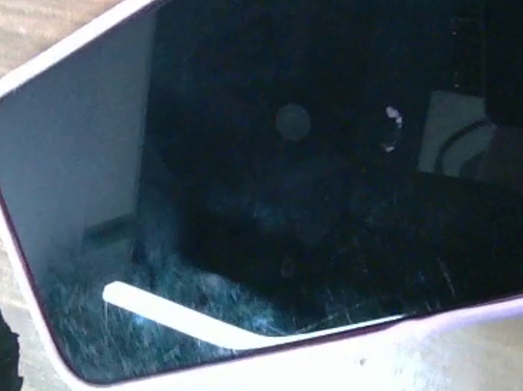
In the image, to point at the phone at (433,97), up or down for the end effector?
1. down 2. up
2

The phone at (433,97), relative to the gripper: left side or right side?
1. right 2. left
1

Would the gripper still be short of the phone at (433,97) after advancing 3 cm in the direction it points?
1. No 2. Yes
1

